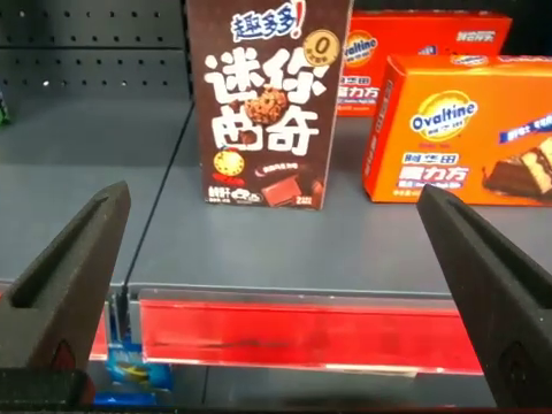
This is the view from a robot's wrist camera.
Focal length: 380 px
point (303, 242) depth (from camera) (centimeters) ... 25.2
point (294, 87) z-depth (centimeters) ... 22.6
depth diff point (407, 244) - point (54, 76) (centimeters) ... -14.2
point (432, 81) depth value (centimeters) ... 24.1
